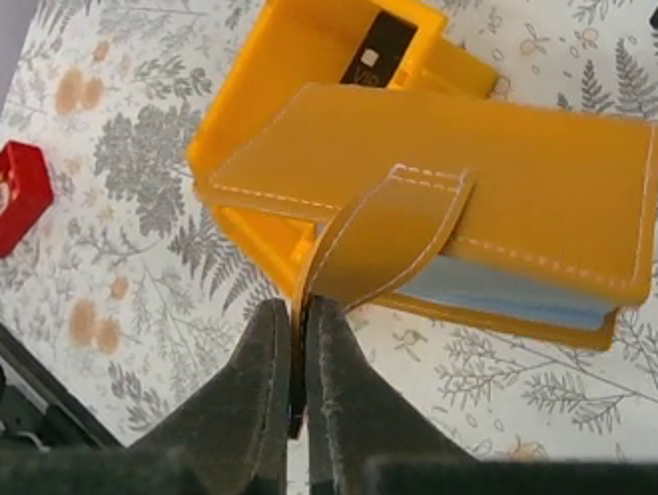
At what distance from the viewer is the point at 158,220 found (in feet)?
1.964

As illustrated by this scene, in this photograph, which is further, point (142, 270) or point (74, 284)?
point (74, 284)

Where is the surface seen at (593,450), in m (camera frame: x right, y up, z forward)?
(0.121, -0.093, 0.365)

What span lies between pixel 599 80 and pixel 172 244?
32.9 centimetres

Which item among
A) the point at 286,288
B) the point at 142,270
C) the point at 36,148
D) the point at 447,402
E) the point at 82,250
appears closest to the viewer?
the point at 447,402

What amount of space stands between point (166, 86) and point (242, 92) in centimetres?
18.8

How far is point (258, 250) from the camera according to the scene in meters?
0.463

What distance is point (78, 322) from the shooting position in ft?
2.131

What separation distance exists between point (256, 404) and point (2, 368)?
2.285 feet

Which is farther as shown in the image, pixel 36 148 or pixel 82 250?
pixel 36 148

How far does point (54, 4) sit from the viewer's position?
75.5cm

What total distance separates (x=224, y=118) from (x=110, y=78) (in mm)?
263

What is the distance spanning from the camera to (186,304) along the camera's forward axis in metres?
0.564

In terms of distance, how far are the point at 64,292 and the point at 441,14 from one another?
1.455 feet

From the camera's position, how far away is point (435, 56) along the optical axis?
37.4 cm

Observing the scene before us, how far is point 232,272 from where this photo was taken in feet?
1.763

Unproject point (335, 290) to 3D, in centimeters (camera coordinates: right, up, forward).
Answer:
(0.1, -0.8, 14.4)

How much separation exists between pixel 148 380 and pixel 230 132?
0.217 meters

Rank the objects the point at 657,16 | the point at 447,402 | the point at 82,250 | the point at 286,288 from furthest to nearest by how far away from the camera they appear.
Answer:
1. the point at 82,250
2. the point at 286,288
3. the point at 447,402
4. the point at 657,16

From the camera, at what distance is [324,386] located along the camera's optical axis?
0.101 metres

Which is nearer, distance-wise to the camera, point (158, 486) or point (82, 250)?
point (158, 486)

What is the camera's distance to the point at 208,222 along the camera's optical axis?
560mm

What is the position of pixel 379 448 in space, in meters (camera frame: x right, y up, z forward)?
(0.005, -0.021, 0.082)
